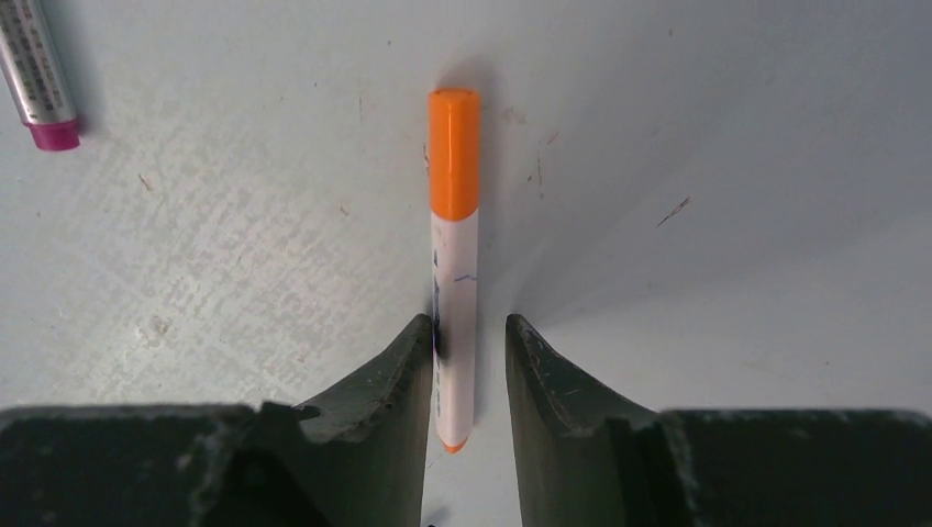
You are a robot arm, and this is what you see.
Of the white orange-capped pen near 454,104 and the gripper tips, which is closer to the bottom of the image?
The gripper tips are closer to the bottom edge than the white orange-capped pen near 454,104.
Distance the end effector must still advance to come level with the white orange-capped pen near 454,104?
Close to 0.6 inches.
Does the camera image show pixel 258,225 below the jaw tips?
No.
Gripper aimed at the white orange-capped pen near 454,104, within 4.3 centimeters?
no
